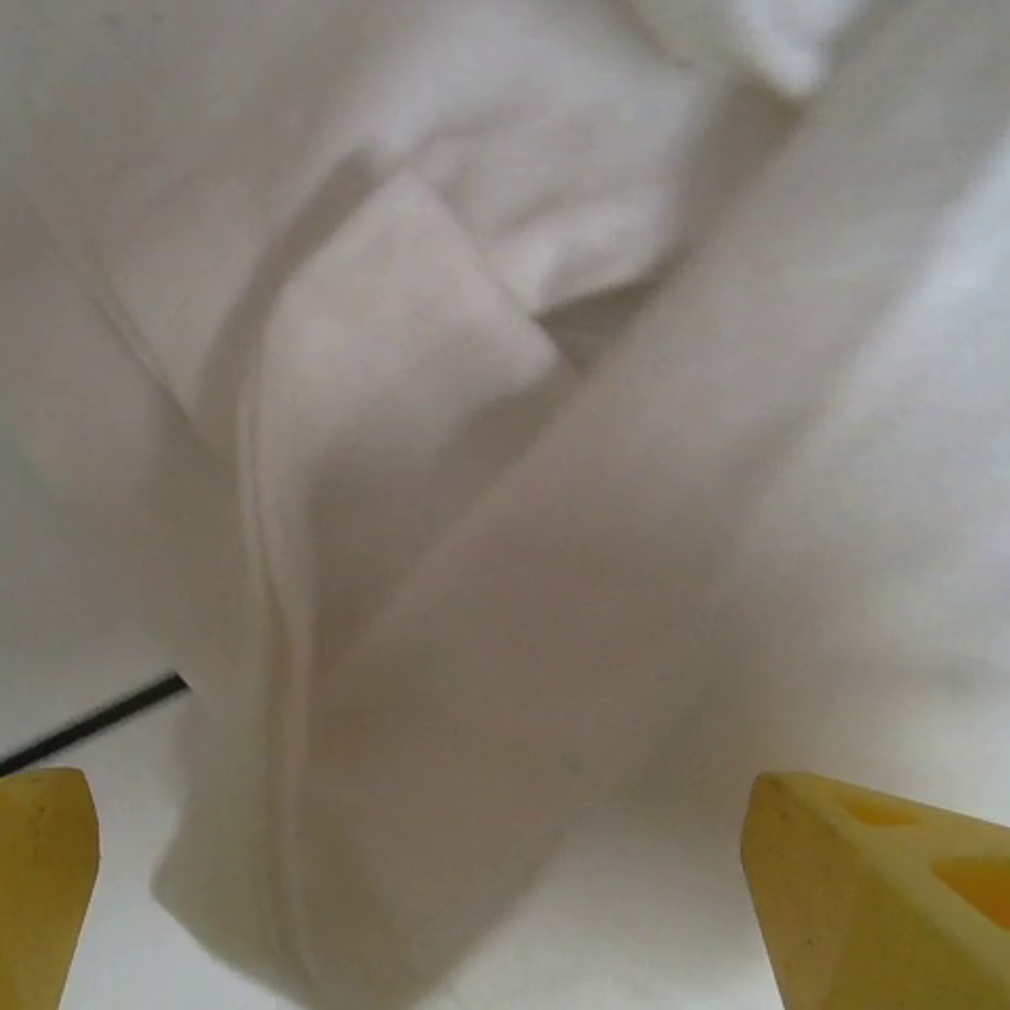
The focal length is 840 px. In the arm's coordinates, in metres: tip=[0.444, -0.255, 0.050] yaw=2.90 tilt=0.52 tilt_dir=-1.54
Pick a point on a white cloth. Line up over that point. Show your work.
White cloth: at (558, 600)
Spot straight below the gripper: (445, 755)
Offset right in the image ≈ 0.016 m
Offset up in the image ≈ 0.022 m
Image right, in the arm's axes = (cos(yaw), sin(yaw)) = (cos(2.90), sin(2.90)) = (-0.971, 0.239)
Image up, in the arm's axes = (-sin(yaw), cos(yaw)) = (-0.239, -0.971)
Move = offset right · image right + offset up · image up = 0.016 · (-0.971, 0.239) + 0.022 · (-0.239, -0.971) = (-0.021, -0.018) m
New position = tip + move = (0.444, -0.255) + (-0.021, -0.018) = (0.423, -0.273) m
Distance to move = √((-0.021)² + (-0.018)²) = 0.028 m
Lined up to begin with (within 0.02 m)? 0.028 ≥ 0.02, so no
